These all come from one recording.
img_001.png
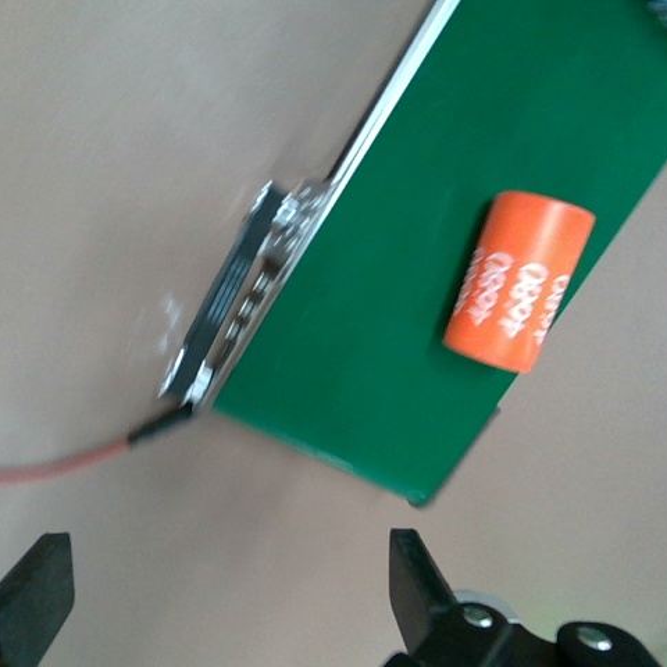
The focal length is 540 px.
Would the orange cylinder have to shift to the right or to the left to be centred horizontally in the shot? left
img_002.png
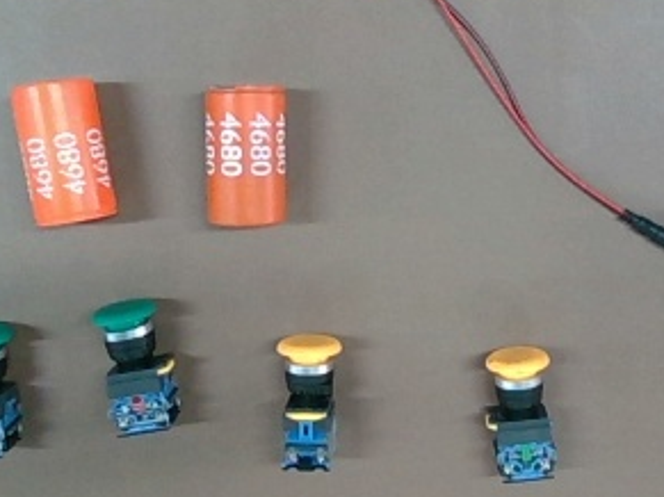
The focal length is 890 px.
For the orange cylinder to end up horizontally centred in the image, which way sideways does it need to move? right
